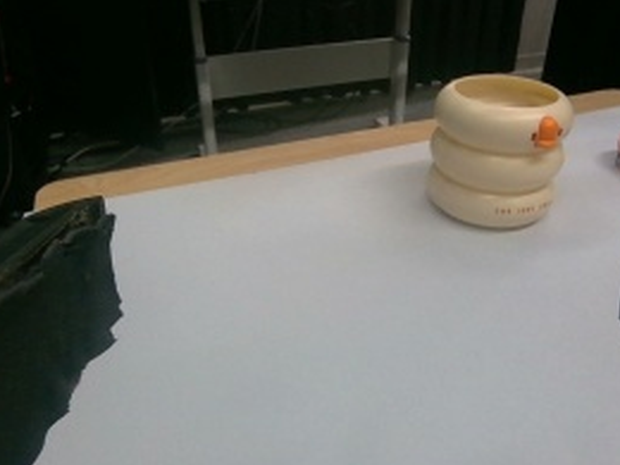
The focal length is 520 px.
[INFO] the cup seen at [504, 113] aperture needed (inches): 3.8
